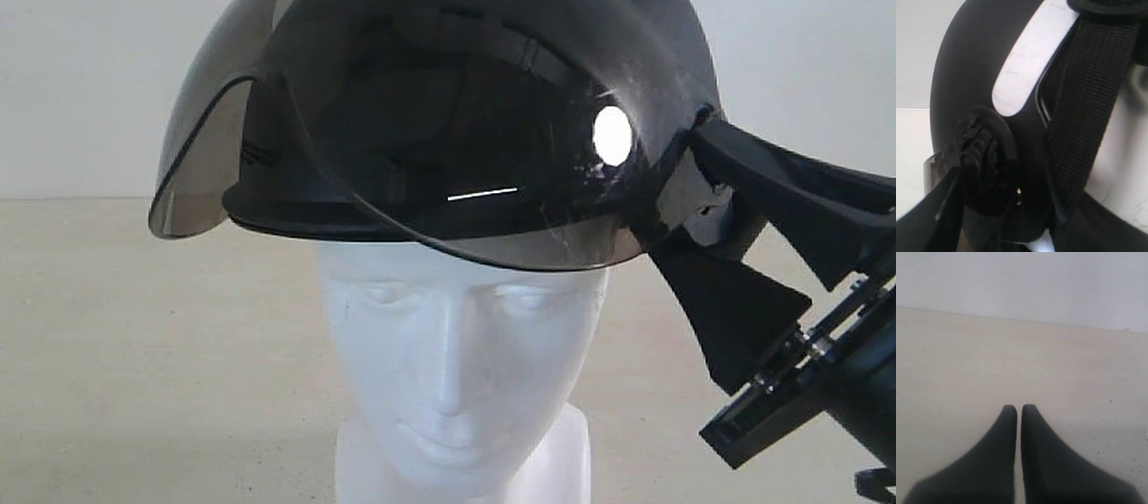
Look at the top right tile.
Prompt: How much is the distance from point (907, 232) to point (928, 217)? [cm] Format: JSON
Response: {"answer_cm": 0.9}

Prompt: How far is point (1128, 225) to point (1121, 229)? [cm] Format: JSON
Response: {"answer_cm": 0.3}

Prompt: What's the length of the vector from point (910, 238) to point (1092, 234)? [cm] Format: JSON
Response: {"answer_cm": 4.6}

Prompt: how far away is point (1121, 229) from the camera in this shot
[cm] Format: JSON
Response: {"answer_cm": 7.3}

Prompt: Please tell me the depth of point (928, 217) as seen from the camera. [cm] Format: JSON
Response: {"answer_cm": 7.5}

Prompt: What's the camera depth reading for point (1144, 237)? [cm] Format: JSON
Response: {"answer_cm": 6.9}

